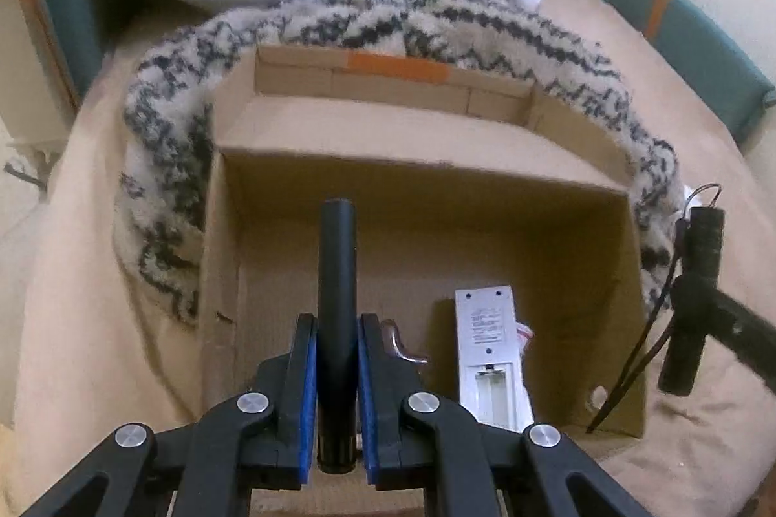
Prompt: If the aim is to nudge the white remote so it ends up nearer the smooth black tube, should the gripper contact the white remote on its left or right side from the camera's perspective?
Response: right

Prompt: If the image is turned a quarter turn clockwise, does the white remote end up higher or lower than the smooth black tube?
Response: lower

